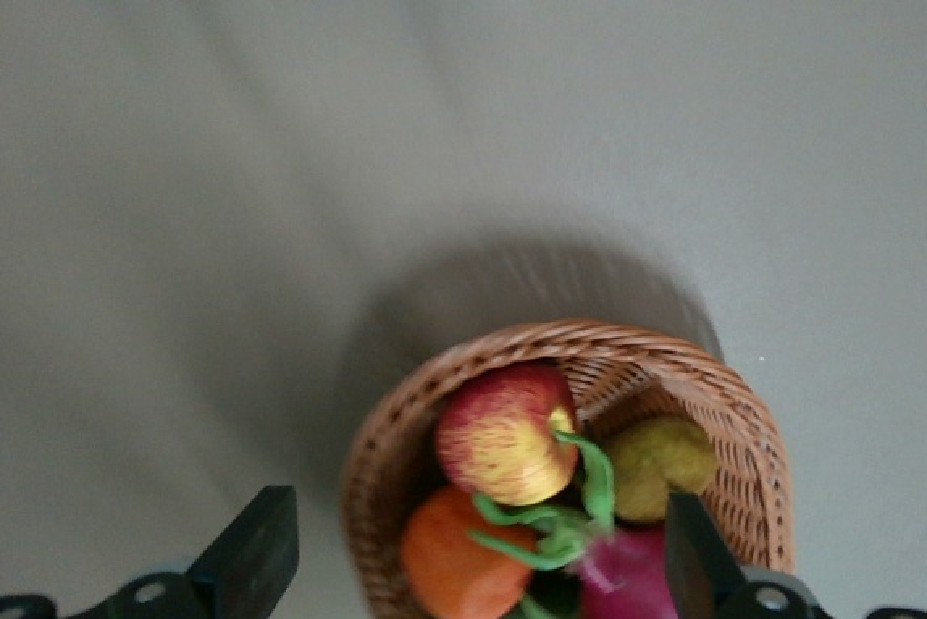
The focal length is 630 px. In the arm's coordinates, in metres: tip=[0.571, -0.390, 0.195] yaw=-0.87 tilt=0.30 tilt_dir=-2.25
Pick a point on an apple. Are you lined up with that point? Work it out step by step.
Apple: at (496, 446)
Going straight down, the gripper lands at: (480, 270)
Offset right in the image ≈ 0.004 m
Offset up in the image ≈ -0.060 m
Image right, in the arm's axes = (cos(yaw), sin(yaw)) = (cos(-0.87), sin(-0.87)) = (0.645, -0.764)
Image up, in the arm's axes = (-sin(yaw), cos(yaw)) = (0.764, 0.645)
Move = offset right · image right + offset up · image up = 0.004 · (0.645, -0.764) + (-0.060) · (0.764, 0.645) = (-0.043, -0.042) m
Target = tip + move = (0.571, -0.390) + (-0.043, -0.042) = (0.528, -0.432) m
Distance to move = √((-0.043)² + (-0.042)²) = 0.060 m
Lined up (within 0.02 m)? 0.060 ≥ 0.02, so no
